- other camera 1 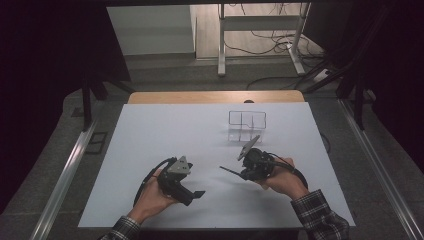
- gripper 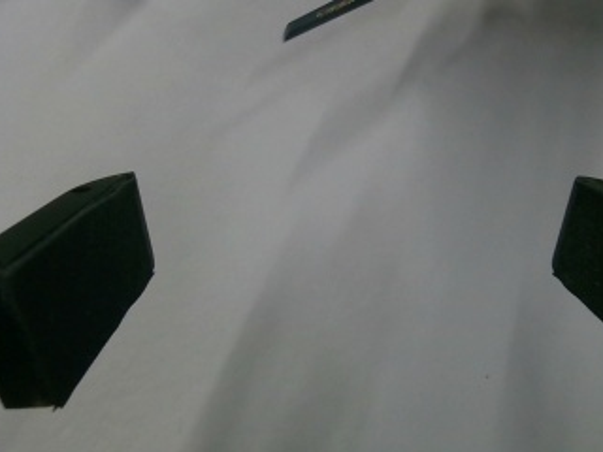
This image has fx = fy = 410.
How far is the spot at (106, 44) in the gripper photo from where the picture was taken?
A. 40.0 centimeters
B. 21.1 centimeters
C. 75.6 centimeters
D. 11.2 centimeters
B
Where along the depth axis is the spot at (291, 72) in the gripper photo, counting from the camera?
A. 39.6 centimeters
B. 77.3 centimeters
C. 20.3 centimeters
C
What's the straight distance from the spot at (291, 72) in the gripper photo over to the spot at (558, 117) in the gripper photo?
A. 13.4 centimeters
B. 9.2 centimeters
A
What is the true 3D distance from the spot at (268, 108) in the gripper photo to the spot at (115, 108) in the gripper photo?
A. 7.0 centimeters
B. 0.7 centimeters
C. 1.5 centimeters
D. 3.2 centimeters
A
